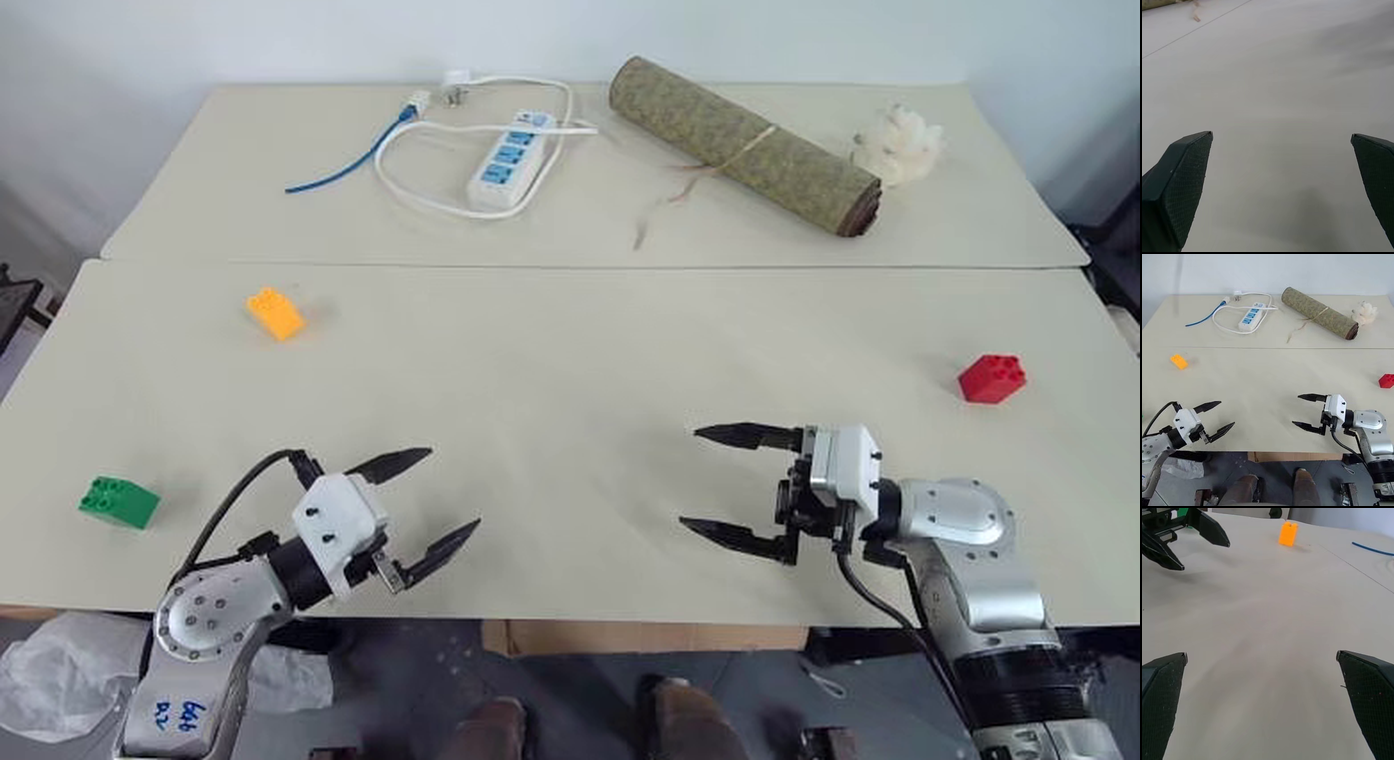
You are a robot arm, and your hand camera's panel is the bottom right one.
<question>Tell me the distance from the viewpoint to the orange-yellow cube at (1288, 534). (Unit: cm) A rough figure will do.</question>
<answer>I'd say 47 cm.</answer>
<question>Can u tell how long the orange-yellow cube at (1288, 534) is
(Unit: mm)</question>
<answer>Around 49 mm, longest side.</answer>
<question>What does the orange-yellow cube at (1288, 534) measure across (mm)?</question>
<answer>35 mm wide.</answer>
